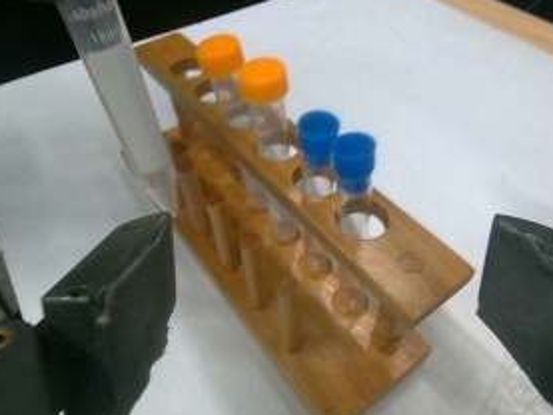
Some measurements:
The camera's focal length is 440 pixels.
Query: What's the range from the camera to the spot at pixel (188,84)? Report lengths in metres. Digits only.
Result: 0.253
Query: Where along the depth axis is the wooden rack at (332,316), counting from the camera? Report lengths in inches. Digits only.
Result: 9.0
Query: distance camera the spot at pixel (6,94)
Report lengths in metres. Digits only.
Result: 0.405
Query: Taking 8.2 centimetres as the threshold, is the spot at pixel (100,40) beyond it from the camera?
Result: yes
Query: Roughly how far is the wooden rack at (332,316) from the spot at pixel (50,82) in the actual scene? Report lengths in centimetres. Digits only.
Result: 35.1
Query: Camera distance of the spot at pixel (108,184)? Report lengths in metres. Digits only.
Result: 0.323
